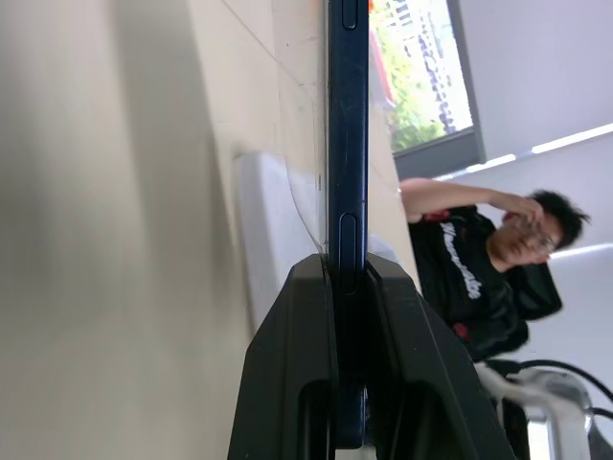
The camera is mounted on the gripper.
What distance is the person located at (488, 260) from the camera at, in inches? roughly 39.5 in
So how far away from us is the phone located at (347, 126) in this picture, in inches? roughly 3.2 in
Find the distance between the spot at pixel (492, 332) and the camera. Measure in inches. roughly 38.6 in
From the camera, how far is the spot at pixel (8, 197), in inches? roughly 4.5 in
